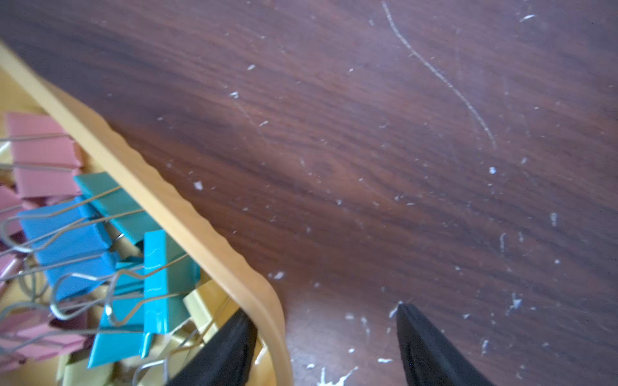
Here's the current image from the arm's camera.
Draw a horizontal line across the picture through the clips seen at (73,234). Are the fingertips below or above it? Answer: Below
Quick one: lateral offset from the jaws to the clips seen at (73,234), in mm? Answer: 138 mm to the left
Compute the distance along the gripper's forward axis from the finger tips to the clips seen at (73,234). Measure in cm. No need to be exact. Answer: About 4 cm
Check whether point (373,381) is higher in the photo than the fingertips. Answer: No
